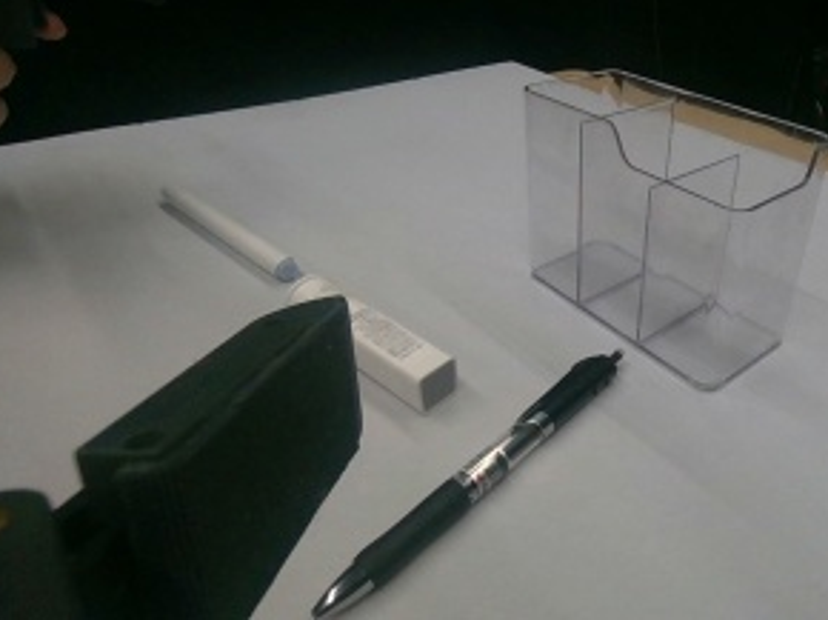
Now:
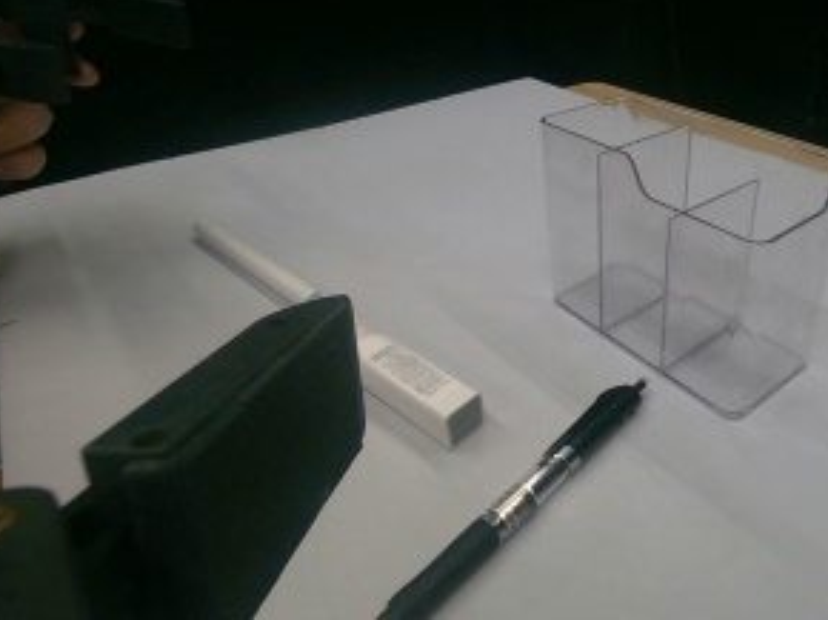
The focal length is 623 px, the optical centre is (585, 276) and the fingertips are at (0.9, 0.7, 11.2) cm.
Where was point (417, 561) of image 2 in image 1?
[387, 520]
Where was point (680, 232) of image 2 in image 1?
[661, 203]
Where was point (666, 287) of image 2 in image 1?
[644, 263]
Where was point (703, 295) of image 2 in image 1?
[681, 273]
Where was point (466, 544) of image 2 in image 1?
[437, 504]
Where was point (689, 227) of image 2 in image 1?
[671, 196]
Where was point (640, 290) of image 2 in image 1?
[619, 265]
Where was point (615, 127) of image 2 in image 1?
[600, 97]
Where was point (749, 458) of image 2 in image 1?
[723, 429]
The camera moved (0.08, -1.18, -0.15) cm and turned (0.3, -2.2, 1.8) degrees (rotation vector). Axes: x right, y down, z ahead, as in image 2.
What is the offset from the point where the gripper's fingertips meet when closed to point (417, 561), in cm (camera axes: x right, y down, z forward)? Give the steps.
Match in image 1: (387, 520)
Lens distortion: small
With the camera's turn undone = (387, 520) rotated by (-0.3, 2.2, -1.8) degrees = (420, 527)
Disparity in y = 527 − 561 = -34 px
Pixels from centre = 527 − 276 = 251 px
Depth = (focal length × move down − pixels from centre × move ahead) ÷ disparity = (623 × (-1.18) − 251 × (-0.15)) ÷ (-34) = (-735.14 − (-37.65)) ÷ (-34) = -697.49 ÷ (-34) = 20.5 cm
Right of the camera = (x − centre x) × depth ÷ focal length = (417 − 585) × 20.5 ÷ 623 = -5.5 cm
Down from the camera = (y − centre y) × depth ÷ focal length = (561 − 276) × 20.5 ÷ 623 = 9.4 cm
From the fingertips = (right, down, depth) − fingertips = (-5.5, 9.4, 20.5) − (0.9, 0.7, 11.2) = (-6.4, 8.7, 9.3) cm
Between the fingers? no
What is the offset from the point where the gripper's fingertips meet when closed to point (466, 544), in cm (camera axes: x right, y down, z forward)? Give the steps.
Match in image 1: (437, 504)
Lens distortion: small
With the camera's turn undone = (437, 504) rotated by (-0.3, 2.2, -1.8) degrees = (469, 510)
Disparity in y = 510 − 544 = -34 px
Pixels from centre = 510 − 276 = 234 px
Depth = (focal length × move down − pixels from centre × move ahead) ÷ disparity = (623 × (-1.18) − 234 × (-0.15)) ÷ (-34) = (-735.14 − (-35.1)) ÷ (-34) = -700.04 ÷ (-34) = 20.6 cm
Right of the camera = (x − centre x) × depth ÷ focal length = (466 − 585) × 20.6 ÷ 623 = -3.9 cm
Down from the camera = (y − centre y) × depth ÷ focal length = (544 − 276) × 20.6 ÷ 623 = 8.9 cm
From the fingertips = (right, down, depth) − fingertips = (-3.9, 8.9, 20.6) − (0.9, 0.7, 11.2) = (-4.8, 8.2, 9.4) cm
Between the fingers? no
